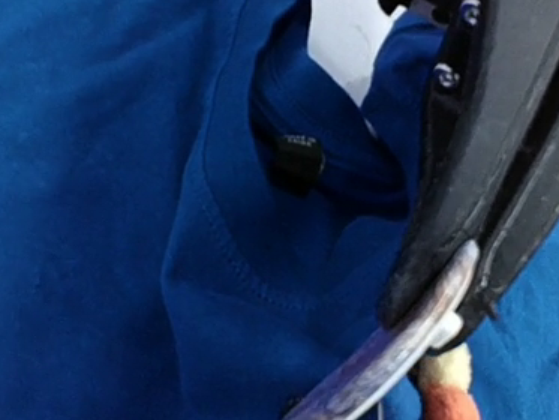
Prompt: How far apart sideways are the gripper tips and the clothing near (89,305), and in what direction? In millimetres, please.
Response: Estimate: 65 mm to the left.

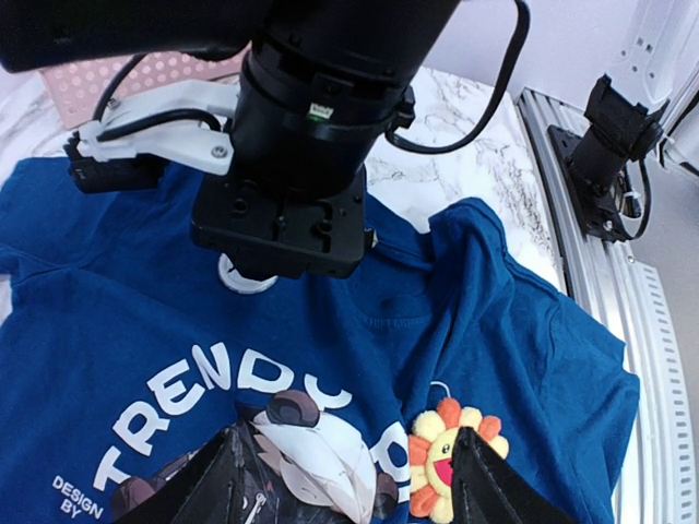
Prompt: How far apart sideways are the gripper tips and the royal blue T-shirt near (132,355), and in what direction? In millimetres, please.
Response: Estimate: 129 mm to the left.

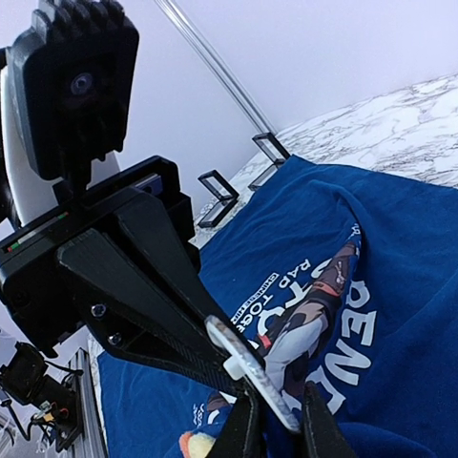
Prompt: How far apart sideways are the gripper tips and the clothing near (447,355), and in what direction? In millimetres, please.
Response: Estimate: 94 mm to the right.

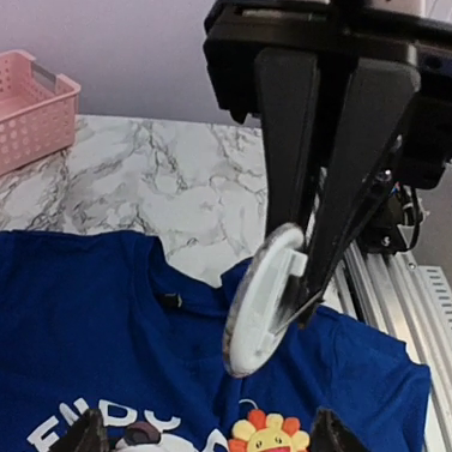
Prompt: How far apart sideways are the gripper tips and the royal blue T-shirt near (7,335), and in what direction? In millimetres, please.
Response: Estimate: 174 mm to the left.

